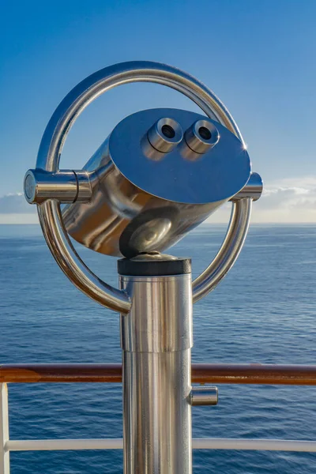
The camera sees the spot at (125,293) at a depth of 178.4 centimeters.
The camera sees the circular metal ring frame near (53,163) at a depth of 179.5 centimeters.
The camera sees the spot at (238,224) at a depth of 200.4 centimeters.
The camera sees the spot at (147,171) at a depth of 167.7 centimeters.
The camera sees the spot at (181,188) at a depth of 169.3 centimeters.
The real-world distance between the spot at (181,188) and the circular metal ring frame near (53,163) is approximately 28.6 centimeters.
